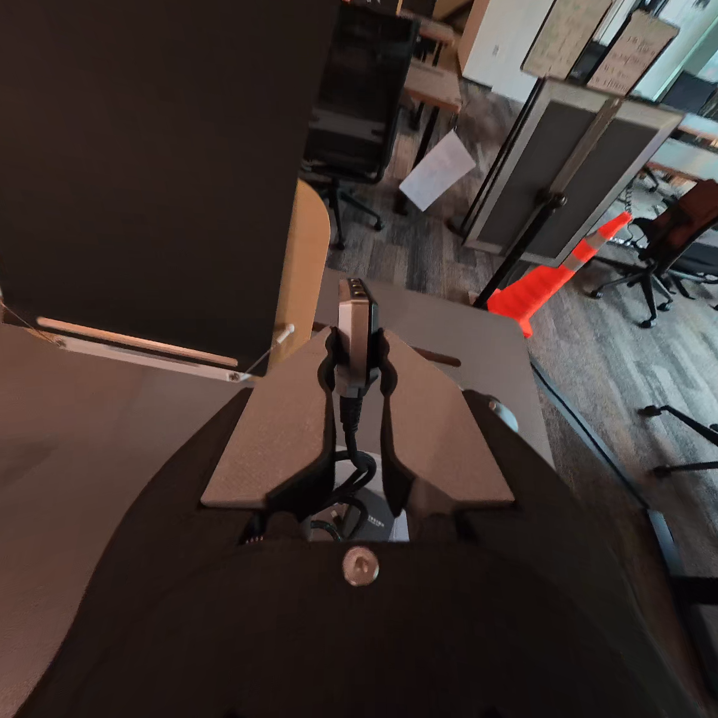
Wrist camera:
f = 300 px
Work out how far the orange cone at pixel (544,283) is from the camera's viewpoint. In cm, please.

approximately 159.3 cm

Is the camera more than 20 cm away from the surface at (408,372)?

no

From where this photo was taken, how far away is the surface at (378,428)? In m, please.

approximately 0.461 m

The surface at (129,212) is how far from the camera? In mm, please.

approximately 298 mm

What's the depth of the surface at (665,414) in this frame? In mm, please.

approximately 1681 mm

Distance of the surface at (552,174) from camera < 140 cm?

yes

